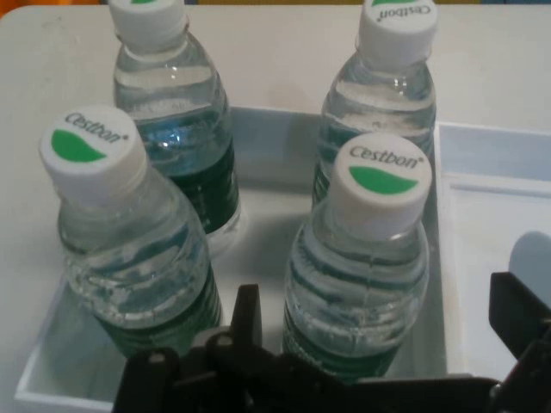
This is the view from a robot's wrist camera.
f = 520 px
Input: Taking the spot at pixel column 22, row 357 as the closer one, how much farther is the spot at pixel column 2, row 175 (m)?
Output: 0.084 meters
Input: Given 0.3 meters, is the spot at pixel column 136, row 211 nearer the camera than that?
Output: yes
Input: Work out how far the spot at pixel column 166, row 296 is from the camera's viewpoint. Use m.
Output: 0.215 meters
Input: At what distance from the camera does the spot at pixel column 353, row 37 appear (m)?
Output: 0.510 meters
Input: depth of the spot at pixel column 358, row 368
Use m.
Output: 0.231 meters
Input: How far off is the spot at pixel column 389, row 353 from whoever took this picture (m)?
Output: 0.226 meters
